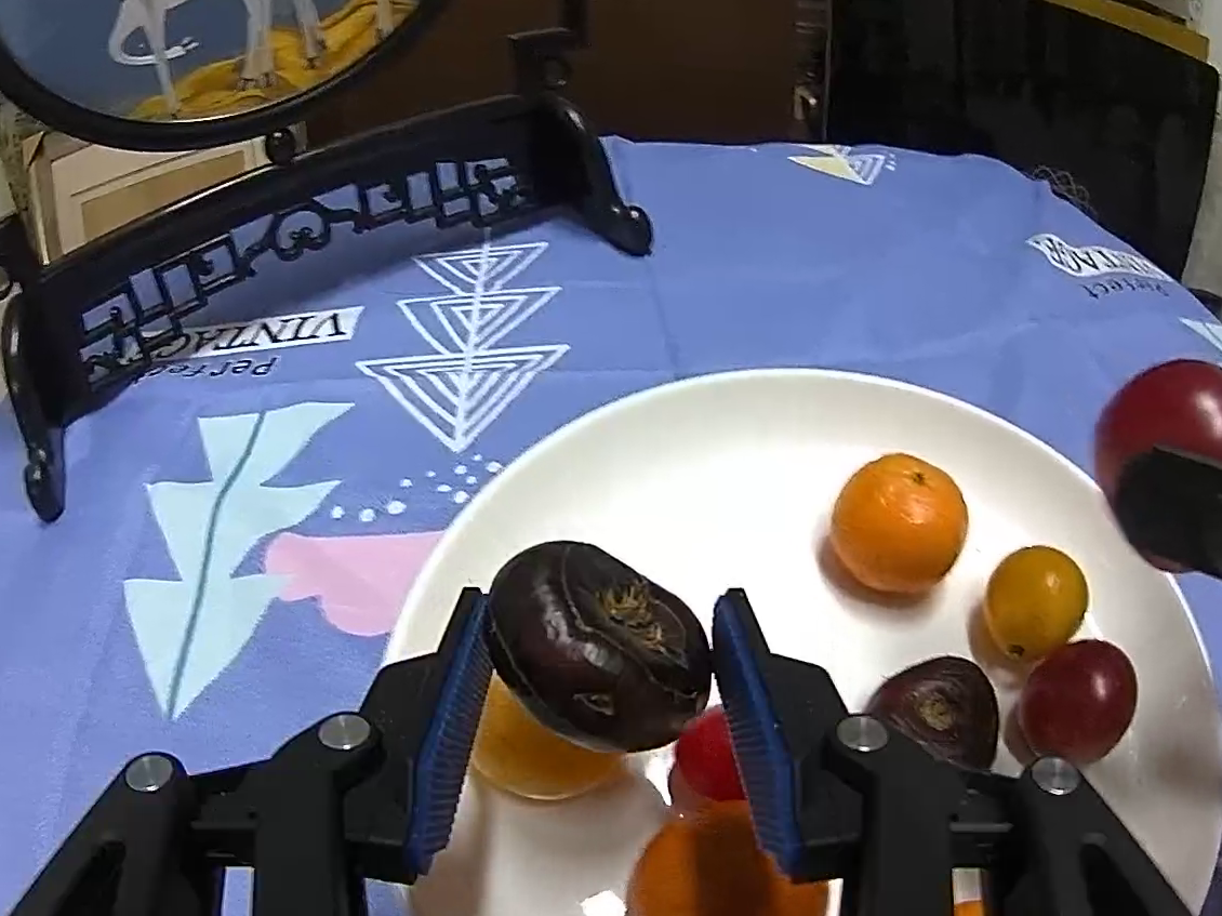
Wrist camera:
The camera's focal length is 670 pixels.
the dark purple-brown fruit at column 600, row 647 breadth ... 4 centimetres.
distance from the white plate at column 719, row 425 to the dark purple-brown fruit at column 600, row 647 ... 15 centimetres.
farther from lens, the white plate at column 719, row 425 or the dark purple-brown fruit at column 600, row 647 ... The white plate.
